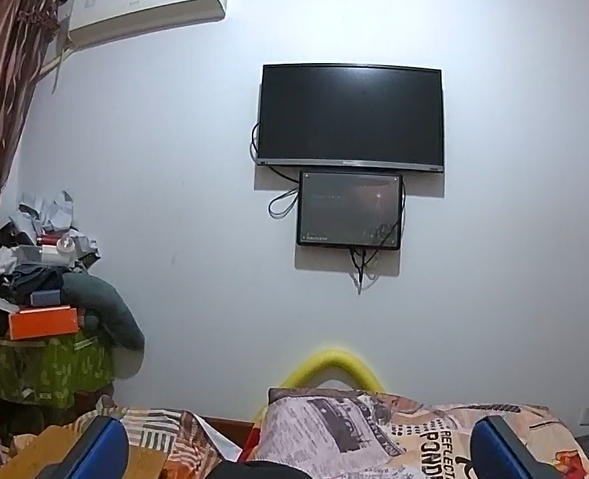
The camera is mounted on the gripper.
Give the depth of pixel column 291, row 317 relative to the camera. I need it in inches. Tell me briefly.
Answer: In this image, the depth of pixel column 291, row 317 is roughly 65in.
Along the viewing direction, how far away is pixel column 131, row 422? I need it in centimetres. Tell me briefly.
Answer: Pixel column 131, row 422 sits 105cm from the camera.
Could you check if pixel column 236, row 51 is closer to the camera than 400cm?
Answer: Yes
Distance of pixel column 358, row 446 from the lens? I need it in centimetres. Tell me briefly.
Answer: The z-distance from the camera to pixel column 358, row 446 is 75cm.
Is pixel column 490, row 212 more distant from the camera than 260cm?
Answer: No
